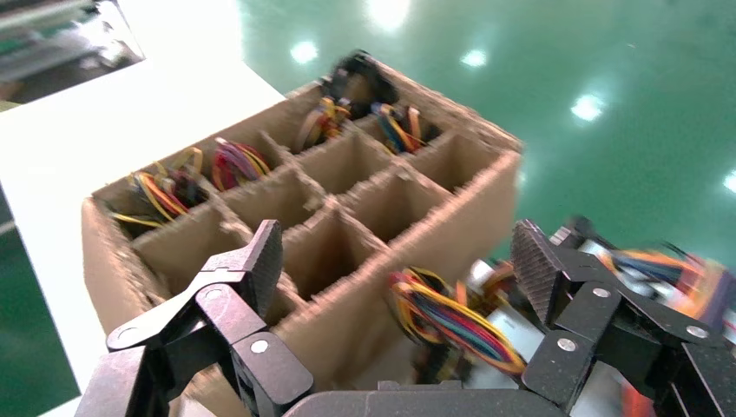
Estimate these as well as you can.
the spot at pixel (239, 129) z-depth (inches): 17.5
the spot at pixel (425, 292) z-depth (inches): 11.4
nearer to lens (the spot at pixel (450, 129) / the spot at pixel (489, 287)): spot at pixel (489, 287)
depth reading for the spot at pixel (384, 202) (inches): 16.9
